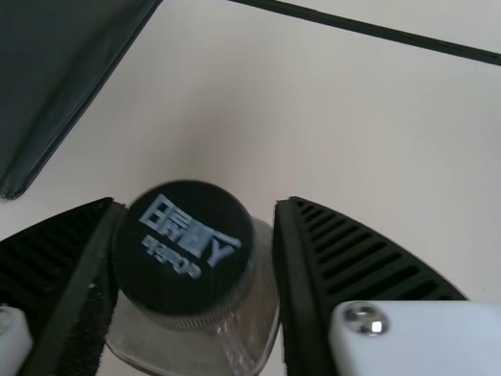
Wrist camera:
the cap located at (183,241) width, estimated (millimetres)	37
